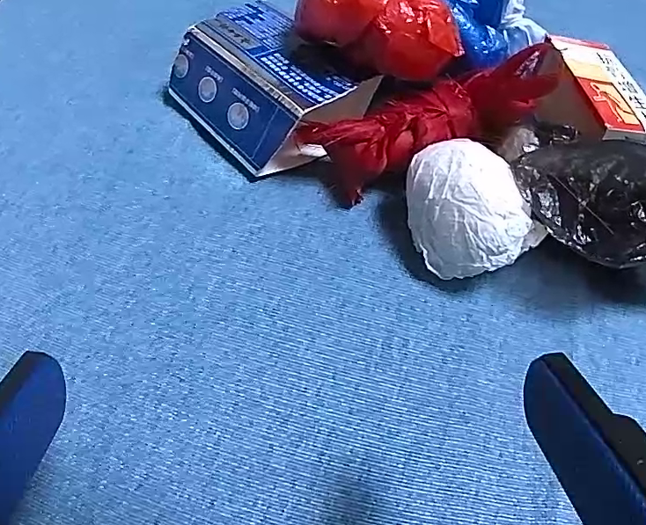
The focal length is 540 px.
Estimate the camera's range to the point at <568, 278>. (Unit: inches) 9.1 in.
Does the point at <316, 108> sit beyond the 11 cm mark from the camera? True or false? True.
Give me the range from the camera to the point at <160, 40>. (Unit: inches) 12.1 in.
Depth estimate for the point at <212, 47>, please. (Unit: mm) 239 mm.
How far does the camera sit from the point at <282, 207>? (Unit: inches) 9.3 in.
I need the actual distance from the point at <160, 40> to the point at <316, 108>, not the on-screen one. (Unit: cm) 14.8 cm.
